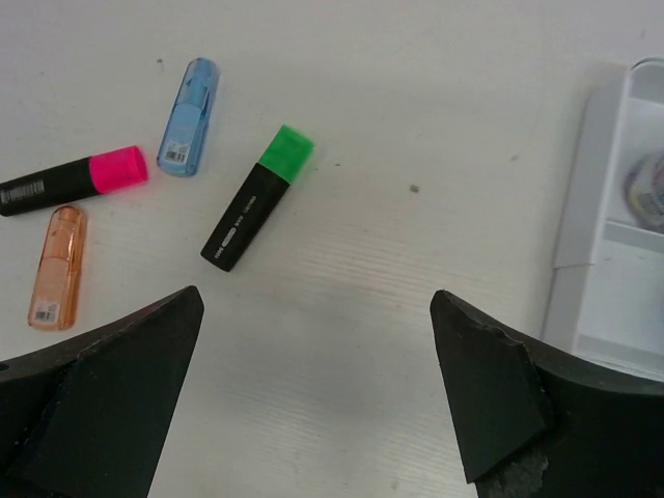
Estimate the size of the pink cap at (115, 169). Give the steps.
Real size ≈ 3.5 cm
Edge pixels: (92, 176), (145, 162)
Apparent size = √((145 − 92)² + (176 − 162)²) = 55 px
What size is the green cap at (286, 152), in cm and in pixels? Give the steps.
Real size ≈ 3.1 cm
Edge pixels: (274, 172), (299, 134)
Apparent size = √((299 − 274)² + (172 − 134)²) = 45 px
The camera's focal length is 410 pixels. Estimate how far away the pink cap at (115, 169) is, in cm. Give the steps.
Depth = focal length × real size ÷ apparent size = 410 × 3.5 ÷ 55 = 26.1 cm
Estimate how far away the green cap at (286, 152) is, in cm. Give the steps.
Depth = focal length × real size ÷ apparent size = 410 × 3.1 ÷ 45 = 28.2 cm
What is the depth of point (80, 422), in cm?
8.0
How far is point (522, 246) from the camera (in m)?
0.275
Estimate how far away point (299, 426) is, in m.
0.268
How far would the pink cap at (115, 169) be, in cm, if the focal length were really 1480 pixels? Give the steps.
Depth = focal length × real size ÷ apparent size = 1480 × 3.5 ÷ 55 = 94.2 cm
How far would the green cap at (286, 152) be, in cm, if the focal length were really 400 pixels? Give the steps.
Depth = focal length × real size ÷ apparent size = 400 × 3.1 ÷ 45 = 27.6 cm
